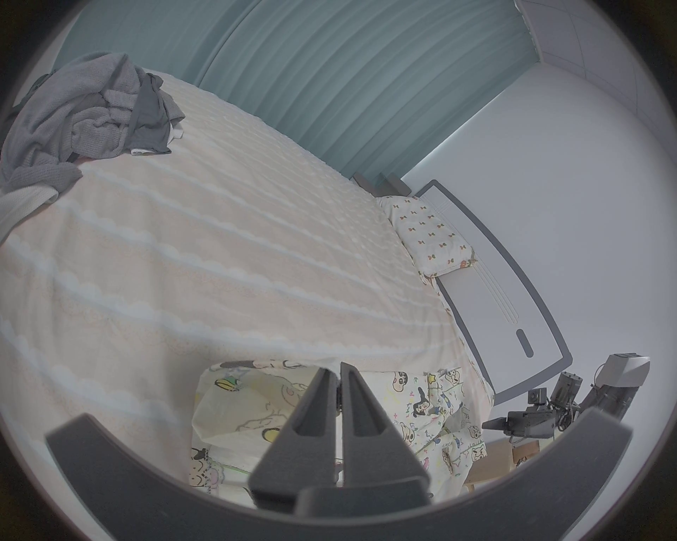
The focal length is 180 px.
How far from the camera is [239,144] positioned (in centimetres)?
41.3

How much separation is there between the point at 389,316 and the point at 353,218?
0.389 metres

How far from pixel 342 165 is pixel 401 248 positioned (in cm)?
89.8

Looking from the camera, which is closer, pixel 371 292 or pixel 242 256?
pixel 242 256

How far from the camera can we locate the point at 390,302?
444 millimetres

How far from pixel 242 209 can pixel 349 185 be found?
32.18 inches

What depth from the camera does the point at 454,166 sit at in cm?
115.3

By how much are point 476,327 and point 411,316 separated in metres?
0.658

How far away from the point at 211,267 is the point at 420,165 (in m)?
1.784

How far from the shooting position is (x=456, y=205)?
3.539ft

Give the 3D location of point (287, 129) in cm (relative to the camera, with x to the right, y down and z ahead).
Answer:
(-33.4, -93.9, 100.0)

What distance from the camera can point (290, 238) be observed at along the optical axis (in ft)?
1.058

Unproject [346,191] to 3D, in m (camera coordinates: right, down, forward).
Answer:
(0.044, -0.383, 0.842)

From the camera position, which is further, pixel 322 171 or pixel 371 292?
pixel 322 171

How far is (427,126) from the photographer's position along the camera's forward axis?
1173 millimetres

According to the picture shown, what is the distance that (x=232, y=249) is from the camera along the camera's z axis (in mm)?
223

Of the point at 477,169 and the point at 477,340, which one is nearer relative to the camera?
the point at 477,340

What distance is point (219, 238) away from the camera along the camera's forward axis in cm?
21.6

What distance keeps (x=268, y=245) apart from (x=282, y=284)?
7.2 centimetres

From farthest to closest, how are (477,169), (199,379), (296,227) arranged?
(477,169), (296,227), (199,379)

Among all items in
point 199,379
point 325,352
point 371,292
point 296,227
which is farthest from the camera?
point 371,292

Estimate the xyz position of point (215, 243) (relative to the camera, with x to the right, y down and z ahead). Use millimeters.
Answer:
(-157, -35, 208)

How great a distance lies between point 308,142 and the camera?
111.5cm
